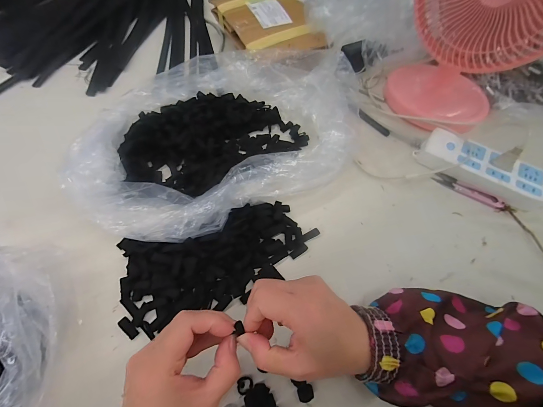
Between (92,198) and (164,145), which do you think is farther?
(164,145)

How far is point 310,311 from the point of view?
18.0 cm

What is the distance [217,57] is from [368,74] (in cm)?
33.2

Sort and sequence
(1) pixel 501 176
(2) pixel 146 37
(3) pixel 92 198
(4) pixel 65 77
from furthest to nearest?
(2) pixel 146 37 → (4) pixel 65 77 → (1) pixel 501 176 → (3) pixel 92 198

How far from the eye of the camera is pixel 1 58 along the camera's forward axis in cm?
51.8

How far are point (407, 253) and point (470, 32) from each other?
0.334 m

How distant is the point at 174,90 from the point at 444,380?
1.671 ft

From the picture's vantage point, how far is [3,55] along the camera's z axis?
52.3 cm

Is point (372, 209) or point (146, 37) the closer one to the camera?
point (372, 209)

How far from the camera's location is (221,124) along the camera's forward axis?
408mm

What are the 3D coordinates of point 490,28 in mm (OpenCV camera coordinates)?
(303, -241, 347)

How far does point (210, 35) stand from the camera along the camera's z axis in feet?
2.002

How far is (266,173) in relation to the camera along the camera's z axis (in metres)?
0.328

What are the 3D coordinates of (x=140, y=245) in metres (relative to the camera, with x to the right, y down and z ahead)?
(-0.168, 0.054, 0.321)

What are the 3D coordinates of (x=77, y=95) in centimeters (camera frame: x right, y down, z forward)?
(-37.0, -20.6, 48.0)

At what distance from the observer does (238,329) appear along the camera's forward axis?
0.655 feet

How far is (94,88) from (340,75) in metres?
0.463

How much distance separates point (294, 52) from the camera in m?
0.428

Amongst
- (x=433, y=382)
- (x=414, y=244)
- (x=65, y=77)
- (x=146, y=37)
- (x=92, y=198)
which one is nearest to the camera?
(x=433, y=382)

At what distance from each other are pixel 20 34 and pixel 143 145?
48.6 cm

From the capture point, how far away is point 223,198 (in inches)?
12.26

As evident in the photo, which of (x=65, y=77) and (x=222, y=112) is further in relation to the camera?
(x=65, y=77)

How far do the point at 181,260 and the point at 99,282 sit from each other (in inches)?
4.40
